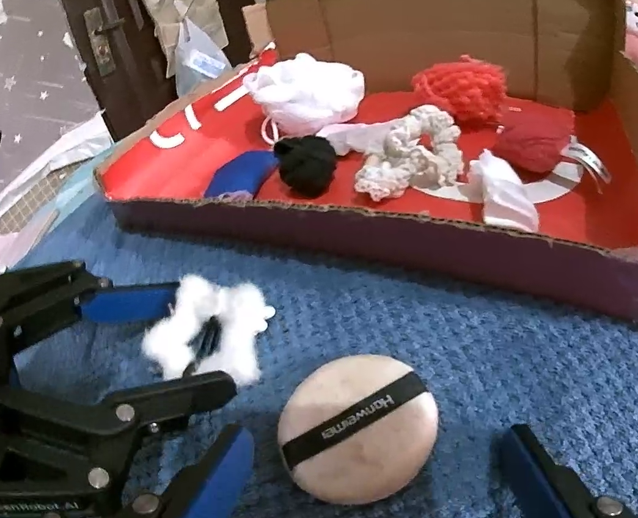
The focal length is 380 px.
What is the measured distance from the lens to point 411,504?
9.4cm

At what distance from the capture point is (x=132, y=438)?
0.343 feet

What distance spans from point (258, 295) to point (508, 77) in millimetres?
302

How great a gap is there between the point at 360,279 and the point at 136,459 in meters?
0.13

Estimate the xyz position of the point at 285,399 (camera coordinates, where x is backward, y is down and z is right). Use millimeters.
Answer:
(-136, 53, -14)

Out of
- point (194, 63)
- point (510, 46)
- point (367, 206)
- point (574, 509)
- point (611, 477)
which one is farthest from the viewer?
point (194, 63)

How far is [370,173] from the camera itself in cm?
20.4

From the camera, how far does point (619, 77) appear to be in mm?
194

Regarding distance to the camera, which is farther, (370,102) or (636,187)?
(370,102)

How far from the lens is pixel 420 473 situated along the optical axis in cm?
10.1

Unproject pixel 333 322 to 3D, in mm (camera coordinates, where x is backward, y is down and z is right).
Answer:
(-158, 27, 6)

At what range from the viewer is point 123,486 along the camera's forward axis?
9.1 cm

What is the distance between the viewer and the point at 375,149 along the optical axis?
216 millimetres

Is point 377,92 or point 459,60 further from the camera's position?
point 377,92

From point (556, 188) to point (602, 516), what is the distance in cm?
19.1

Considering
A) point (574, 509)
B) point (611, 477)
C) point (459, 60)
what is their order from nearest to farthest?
1. point (574, 509)
2. point (611, 477)
3. point (459, 60)

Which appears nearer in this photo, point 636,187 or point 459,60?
point 636,187

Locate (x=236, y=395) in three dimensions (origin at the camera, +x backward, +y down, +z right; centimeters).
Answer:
(-14.3, 5.4, -3.5)

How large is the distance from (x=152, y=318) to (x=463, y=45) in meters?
0.34

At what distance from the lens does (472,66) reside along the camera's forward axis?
232 mm

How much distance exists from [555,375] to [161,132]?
1.089 feet

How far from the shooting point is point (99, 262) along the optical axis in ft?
0.85

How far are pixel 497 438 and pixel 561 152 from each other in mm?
167
